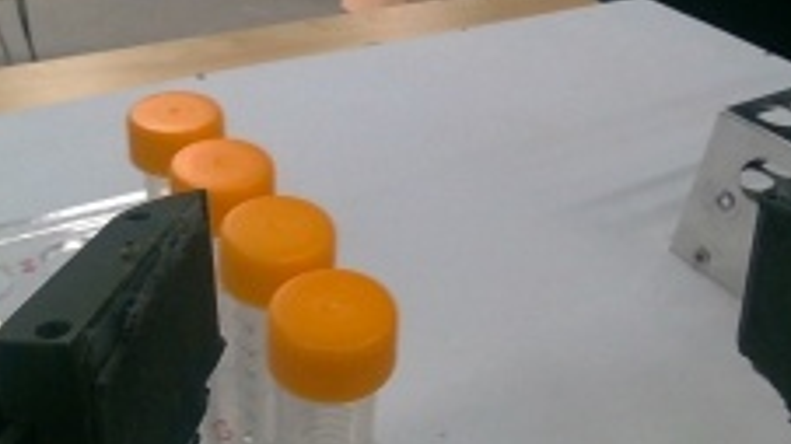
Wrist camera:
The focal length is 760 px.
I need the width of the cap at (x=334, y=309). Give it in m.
0.019
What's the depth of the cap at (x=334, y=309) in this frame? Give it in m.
0.120
